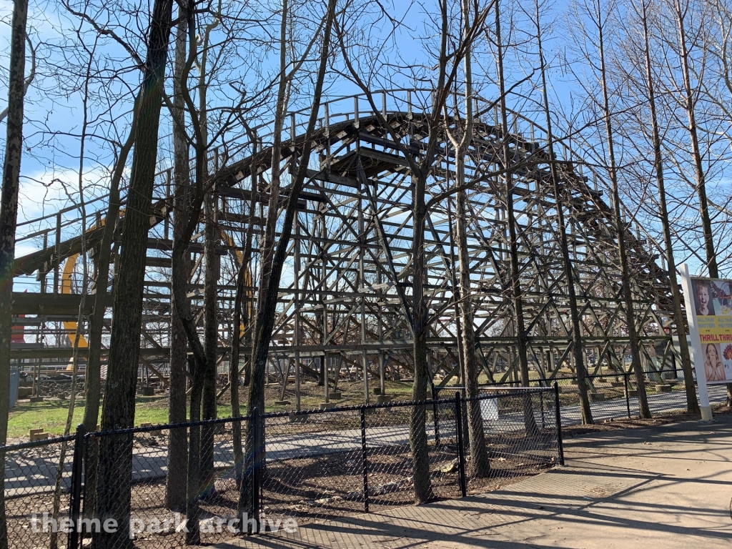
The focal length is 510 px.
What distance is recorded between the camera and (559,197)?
11.9 metres

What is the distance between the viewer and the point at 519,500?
18.7 ft

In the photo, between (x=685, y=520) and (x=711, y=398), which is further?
(x=711, y=398)

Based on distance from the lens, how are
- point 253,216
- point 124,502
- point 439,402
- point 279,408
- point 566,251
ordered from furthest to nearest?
1. point 279,408
2. point 566,251
3. point 253,216
4. point 439,402
5. point 124,502

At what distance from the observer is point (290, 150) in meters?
13.0

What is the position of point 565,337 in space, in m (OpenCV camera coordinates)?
(6.67, 2.09, 16.91)

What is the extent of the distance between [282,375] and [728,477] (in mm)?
12500

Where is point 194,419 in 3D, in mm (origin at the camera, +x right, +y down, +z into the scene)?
(-1900, 1606, 5621)

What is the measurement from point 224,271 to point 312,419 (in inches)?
180

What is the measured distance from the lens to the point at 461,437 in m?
5.89

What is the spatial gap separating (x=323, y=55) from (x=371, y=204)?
20.8ft

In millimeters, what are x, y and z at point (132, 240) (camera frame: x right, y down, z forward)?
(-2154, -313, 4676)

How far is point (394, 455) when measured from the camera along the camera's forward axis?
29.8 feet

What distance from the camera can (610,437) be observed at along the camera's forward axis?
9.76m

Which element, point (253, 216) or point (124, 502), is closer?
point (124, 502)

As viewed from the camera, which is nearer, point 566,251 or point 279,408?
point 566,251

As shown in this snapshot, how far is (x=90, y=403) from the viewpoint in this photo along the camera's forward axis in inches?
216

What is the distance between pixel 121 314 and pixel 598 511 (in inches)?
200

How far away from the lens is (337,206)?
51.2 feet

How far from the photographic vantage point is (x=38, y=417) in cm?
1420

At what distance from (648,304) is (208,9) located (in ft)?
63.4

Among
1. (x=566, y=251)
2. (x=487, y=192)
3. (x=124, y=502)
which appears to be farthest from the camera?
(x=566, y=251)

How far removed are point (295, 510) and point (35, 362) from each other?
18434 millimetres
